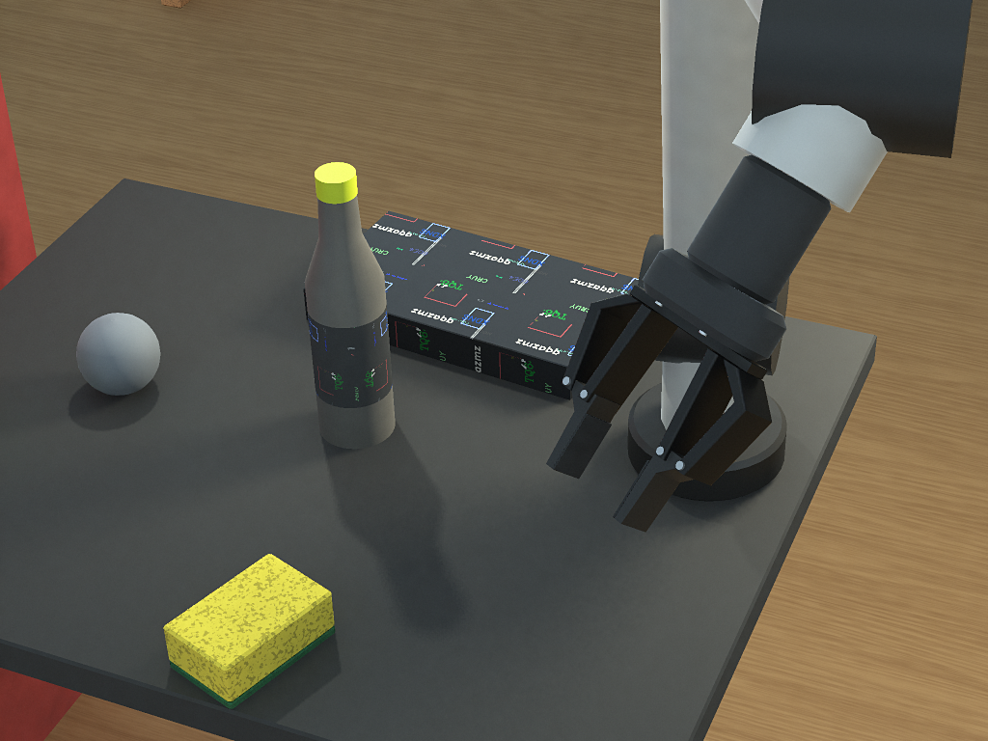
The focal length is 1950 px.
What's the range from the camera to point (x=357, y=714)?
1.29 m
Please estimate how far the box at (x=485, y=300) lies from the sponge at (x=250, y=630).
0.42 m
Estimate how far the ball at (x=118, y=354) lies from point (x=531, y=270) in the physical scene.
0.36 m
